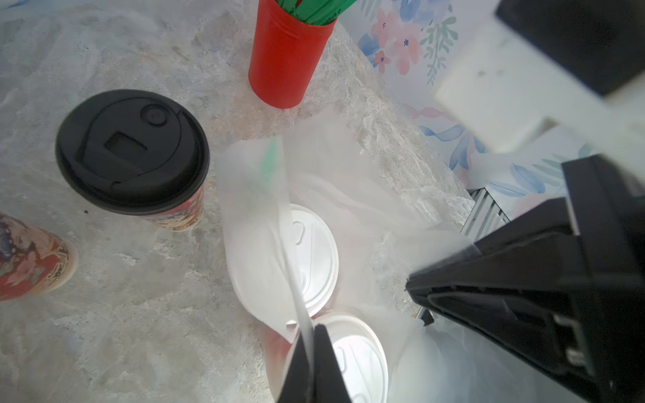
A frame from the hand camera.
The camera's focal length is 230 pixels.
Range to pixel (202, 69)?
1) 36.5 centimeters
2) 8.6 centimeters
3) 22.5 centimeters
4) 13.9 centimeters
1
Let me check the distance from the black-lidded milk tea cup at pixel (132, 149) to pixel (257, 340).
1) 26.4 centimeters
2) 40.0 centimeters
1
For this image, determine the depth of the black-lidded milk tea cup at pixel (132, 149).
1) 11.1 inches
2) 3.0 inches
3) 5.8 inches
3
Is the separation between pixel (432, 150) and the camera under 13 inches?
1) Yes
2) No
2
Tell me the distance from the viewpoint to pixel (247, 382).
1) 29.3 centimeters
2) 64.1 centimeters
1
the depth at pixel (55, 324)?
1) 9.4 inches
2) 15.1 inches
1
